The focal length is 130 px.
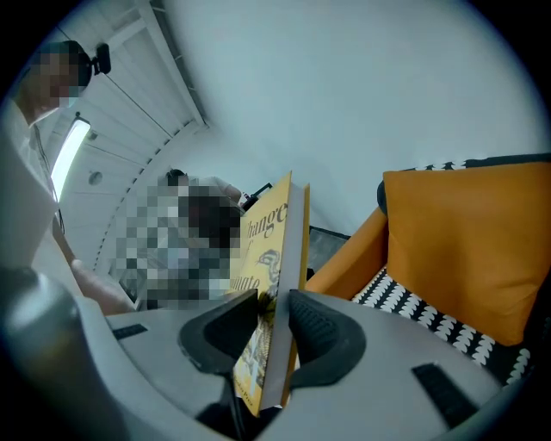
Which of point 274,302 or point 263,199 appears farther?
point 263,199

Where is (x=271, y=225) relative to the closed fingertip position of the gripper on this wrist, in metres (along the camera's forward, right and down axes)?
(0.023, 0.002, -0.048)

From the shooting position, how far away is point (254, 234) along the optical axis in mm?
146

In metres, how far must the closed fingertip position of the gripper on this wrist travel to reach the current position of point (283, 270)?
0.017

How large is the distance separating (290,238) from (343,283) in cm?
43.1

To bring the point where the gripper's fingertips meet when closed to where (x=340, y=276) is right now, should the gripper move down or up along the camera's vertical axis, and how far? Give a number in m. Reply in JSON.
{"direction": "down", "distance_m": 0.146}

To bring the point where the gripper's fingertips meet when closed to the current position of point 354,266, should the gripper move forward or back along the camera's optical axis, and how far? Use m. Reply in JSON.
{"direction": "forward", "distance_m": 0.301}

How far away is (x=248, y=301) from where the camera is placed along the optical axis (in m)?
0.089

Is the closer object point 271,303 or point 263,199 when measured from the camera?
point 271,303

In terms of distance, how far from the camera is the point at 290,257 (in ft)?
0.363

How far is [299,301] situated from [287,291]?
19 mm

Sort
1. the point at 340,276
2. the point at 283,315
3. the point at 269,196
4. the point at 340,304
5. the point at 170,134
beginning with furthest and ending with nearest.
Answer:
the point at 170,134, the point at 340,276, the point at 269,196, the point at 283,315, the point at 340,304

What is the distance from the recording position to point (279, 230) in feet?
0.394

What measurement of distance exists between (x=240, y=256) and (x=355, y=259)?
1.384ft

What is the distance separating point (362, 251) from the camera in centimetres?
40.6

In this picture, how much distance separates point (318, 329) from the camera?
61 mm

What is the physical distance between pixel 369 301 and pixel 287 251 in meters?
0.471

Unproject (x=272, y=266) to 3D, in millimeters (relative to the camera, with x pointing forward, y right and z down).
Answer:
(110, -3, 41)

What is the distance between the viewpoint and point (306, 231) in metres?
0.125

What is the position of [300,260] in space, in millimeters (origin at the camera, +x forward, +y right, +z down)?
(114, 21, 37)

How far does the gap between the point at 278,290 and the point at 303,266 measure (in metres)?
0.031

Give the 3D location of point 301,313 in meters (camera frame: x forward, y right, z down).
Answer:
(0.077, 0.017, 0.065)

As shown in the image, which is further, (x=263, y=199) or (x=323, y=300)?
(x=263, y=199)

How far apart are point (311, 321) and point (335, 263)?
0.428 metres

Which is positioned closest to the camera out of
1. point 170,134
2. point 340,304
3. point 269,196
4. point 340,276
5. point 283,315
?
point 340,304

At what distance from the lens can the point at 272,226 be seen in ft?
0.420

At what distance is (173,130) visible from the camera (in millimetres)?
1479
